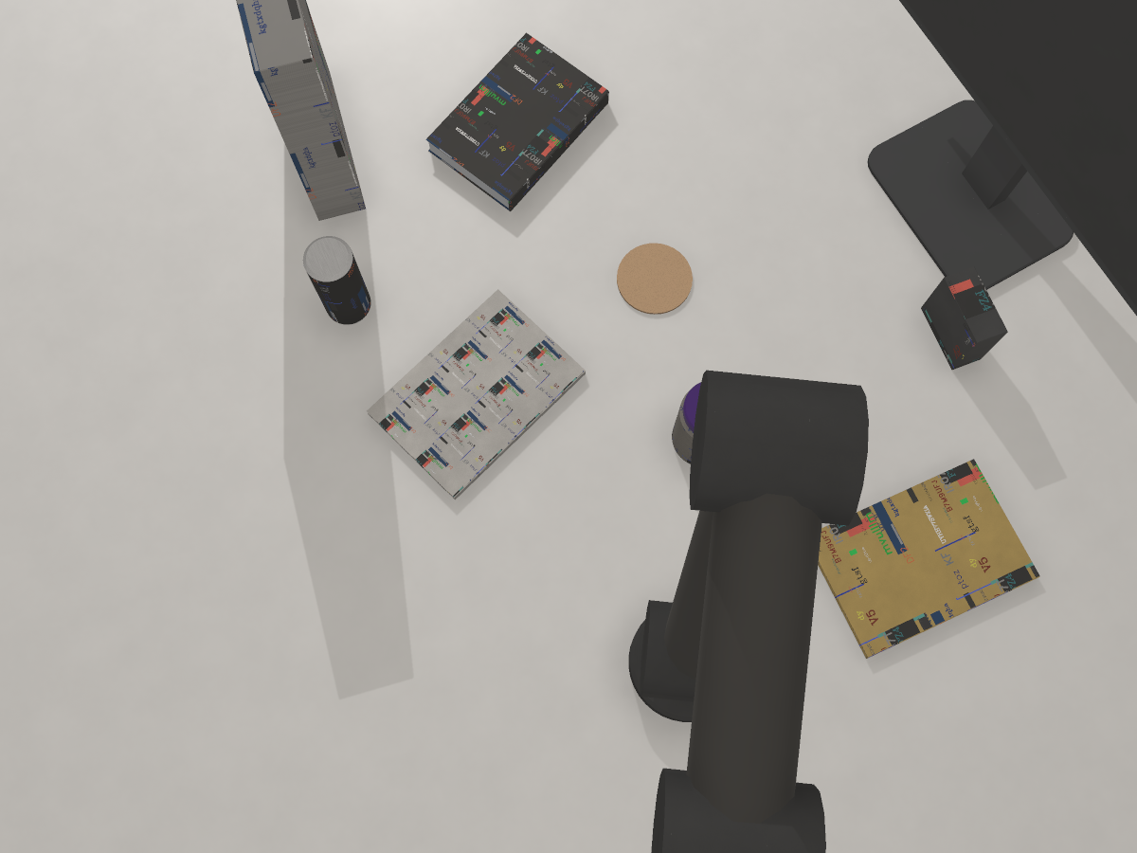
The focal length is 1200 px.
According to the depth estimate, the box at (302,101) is 1.20 meters from the camera.
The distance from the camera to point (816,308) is 1.40 meters.
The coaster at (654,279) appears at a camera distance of 1.41 meters.
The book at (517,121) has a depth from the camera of 1.44 meters.
